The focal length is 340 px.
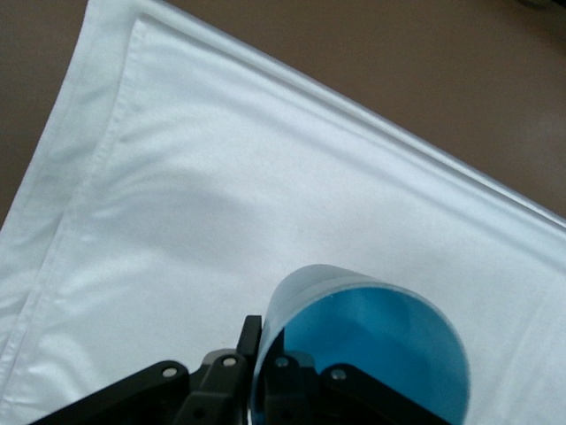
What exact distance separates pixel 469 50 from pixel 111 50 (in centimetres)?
30.0

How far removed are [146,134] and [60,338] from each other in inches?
7.78

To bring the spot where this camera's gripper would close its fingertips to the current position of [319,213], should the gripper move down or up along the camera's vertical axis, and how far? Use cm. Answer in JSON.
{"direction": "up", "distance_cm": 6.4}

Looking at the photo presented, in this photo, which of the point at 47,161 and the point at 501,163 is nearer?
the point at 47,161

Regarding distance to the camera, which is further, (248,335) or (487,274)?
(487,274)

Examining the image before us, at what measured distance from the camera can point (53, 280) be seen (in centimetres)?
29.5

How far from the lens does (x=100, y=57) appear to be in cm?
27.2

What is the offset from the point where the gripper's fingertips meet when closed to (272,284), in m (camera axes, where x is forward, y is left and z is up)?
(0.149, 0.001, 0.000)

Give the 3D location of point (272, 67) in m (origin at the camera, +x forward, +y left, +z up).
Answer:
(0.283, 0.011, 0.123)

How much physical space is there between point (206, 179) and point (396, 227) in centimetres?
17.5

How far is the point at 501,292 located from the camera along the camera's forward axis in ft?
1.084

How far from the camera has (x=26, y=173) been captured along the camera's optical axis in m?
0.281

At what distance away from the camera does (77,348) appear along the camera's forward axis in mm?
306

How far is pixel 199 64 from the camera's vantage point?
0.277 metres

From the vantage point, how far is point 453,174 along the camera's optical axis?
1.007 feet

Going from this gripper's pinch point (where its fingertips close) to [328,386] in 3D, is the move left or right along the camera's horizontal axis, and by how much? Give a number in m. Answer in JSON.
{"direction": "right", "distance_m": 0.024}

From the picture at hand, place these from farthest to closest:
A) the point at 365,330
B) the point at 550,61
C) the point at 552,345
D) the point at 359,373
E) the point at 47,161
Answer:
the point at 552,345 > the point at 550,61 > the point at 47,161 > the point at 365,330 > the point at 359,373

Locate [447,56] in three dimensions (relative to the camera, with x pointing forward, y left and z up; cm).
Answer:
(29.5, -14.1, 13.9)

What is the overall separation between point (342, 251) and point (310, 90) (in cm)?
14.3

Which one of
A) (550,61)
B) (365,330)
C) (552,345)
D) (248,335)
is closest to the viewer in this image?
(248,335)

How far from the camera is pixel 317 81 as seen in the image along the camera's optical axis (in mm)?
288

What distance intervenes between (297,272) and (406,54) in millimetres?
207

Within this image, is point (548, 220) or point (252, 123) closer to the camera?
point (252, 123)

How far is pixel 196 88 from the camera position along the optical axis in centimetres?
28.0

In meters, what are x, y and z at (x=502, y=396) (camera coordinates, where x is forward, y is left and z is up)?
(0.348, -0.222, -0.184)

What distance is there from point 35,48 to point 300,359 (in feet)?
1.017

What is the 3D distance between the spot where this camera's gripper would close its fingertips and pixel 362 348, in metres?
0.057
